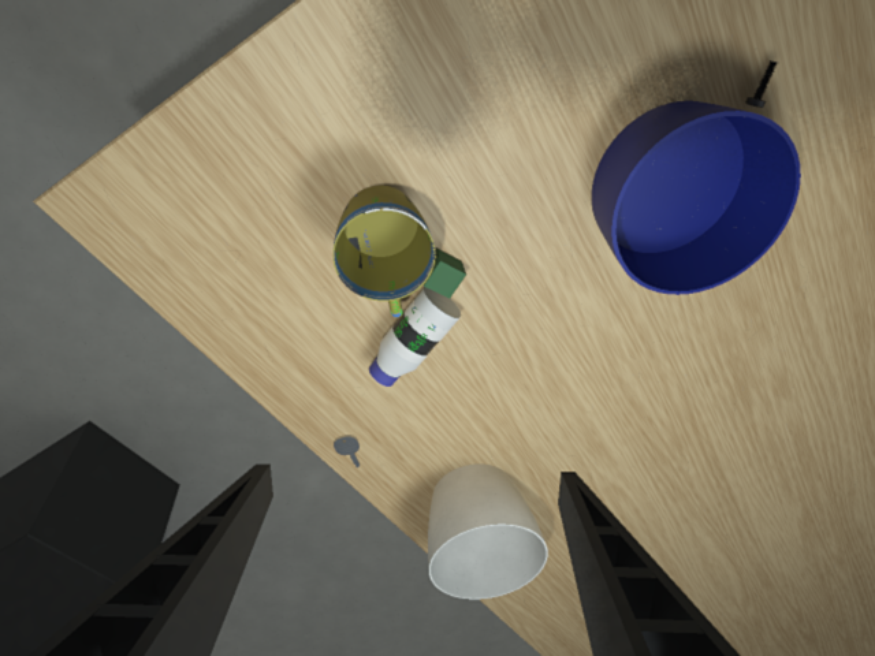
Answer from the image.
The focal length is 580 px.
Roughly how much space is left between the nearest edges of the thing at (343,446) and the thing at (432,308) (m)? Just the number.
0.10
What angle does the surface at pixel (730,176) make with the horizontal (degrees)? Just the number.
0
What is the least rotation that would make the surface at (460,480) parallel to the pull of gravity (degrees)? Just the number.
14
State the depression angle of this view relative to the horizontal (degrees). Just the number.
56
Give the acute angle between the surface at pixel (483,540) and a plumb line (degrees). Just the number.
12
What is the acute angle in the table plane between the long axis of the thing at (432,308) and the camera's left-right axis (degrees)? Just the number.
53
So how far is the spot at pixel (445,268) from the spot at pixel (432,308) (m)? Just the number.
0.04
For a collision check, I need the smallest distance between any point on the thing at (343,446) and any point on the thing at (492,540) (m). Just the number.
0.10
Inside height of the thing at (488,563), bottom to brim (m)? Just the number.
0.10
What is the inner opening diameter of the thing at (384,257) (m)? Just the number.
0.08
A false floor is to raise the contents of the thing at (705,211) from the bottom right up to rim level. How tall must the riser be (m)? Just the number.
0.06
